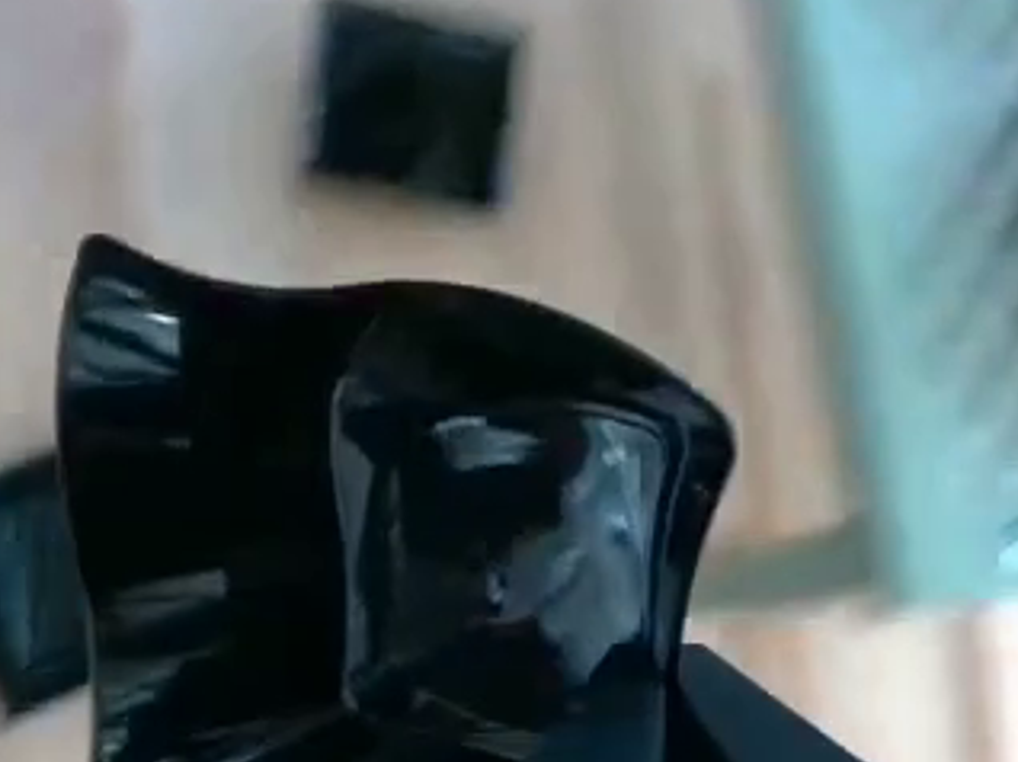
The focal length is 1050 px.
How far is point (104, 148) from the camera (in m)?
0.30
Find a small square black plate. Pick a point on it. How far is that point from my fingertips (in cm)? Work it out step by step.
Where the fingertips would meet: at (684, 704), depth ~ 10.9 cm
Small square black plate: at (414, 75), depth ~ 31.7 cm
Forward = object depth - fingertip depth = 31.7 - 10.9 = 20.8 cm
Right of the fingertips ~ -6.2 cm
Down from the fingertips ~ -15.6 cm
Distance = sqrt(forward**2 + right**2 + down**2) = sqrt(20.8**2 + (-6.2)**2 + (-15.6)**2) = 26.7 cm
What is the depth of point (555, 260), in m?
0.33
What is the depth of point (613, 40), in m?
0.35
